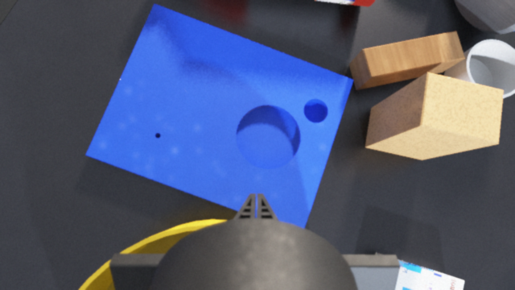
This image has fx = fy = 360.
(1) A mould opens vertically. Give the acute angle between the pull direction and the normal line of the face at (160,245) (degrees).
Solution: 0
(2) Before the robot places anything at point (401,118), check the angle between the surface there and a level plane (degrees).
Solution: 90
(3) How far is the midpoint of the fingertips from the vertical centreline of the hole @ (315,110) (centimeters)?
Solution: 8.8
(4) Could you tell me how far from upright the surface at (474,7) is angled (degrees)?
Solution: 0
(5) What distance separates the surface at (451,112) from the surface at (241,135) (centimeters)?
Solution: 14.7
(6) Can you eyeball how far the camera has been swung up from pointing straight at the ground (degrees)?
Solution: 10
